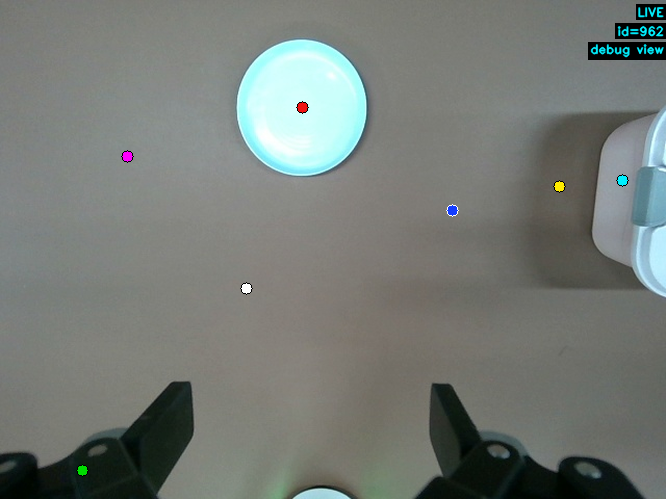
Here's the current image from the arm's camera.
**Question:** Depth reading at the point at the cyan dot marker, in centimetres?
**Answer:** About 50.2 centimeters.

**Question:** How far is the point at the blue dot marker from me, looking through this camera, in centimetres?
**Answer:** About 60.2 centimeters.

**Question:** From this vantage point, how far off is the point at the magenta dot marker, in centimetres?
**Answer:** About 61.1 centimeters.

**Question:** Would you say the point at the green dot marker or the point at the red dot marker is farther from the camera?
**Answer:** The point at the red dot marker.

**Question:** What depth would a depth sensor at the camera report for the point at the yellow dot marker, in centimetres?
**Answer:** About 58.8 centimeters.

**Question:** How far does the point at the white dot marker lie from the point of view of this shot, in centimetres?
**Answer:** About 64.1 centimeters.

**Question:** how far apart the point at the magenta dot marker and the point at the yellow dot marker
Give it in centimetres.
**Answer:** About 64.8 centimeters.

